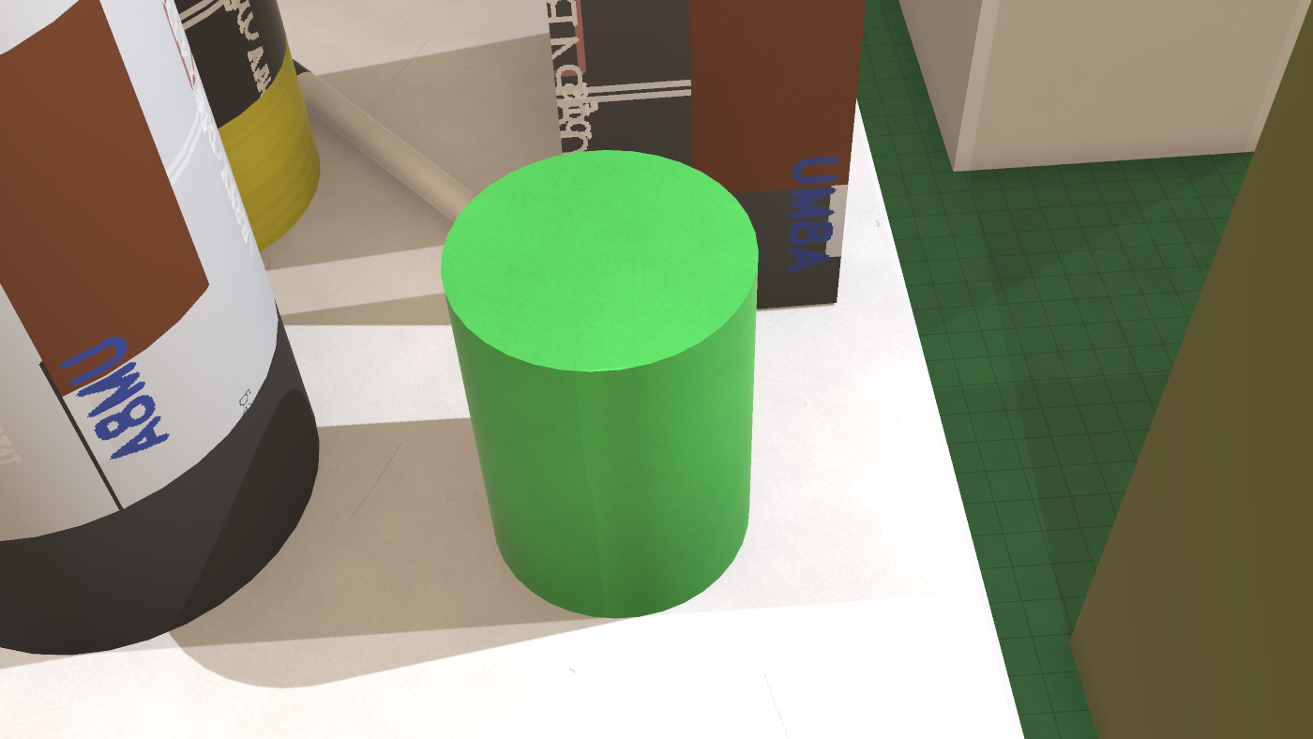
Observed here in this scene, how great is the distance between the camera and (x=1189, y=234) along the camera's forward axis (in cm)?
144.8

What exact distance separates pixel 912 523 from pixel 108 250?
16.6 cm

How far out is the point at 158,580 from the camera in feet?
0.876

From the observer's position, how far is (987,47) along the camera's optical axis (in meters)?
1.397

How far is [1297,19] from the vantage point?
4.583ft

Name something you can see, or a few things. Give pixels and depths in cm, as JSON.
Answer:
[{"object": "pen", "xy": [383, 145], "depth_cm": 36.5}]

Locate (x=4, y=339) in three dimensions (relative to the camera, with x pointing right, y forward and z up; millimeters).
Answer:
(-101, 214, 5)

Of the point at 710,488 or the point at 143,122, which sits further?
the point at 710,488

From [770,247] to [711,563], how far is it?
80 mm

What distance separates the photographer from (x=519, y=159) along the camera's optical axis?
1.223ft

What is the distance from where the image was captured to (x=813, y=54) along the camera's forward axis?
0.278 m

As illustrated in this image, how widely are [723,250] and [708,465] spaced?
0.040 meters

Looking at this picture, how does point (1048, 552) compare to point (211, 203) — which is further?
point (1048, 552)

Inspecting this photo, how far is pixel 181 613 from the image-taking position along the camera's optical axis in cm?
27.7

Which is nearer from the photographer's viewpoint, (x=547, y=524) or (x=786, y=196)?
(x=547, y=524)

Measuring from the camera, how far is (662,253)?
0.239 metres

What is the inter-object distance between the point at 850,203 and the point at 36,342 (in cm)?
20.7

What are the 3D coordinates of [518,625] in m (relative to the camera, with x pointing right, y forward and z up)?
(-0.028, 0.277, -0.051)
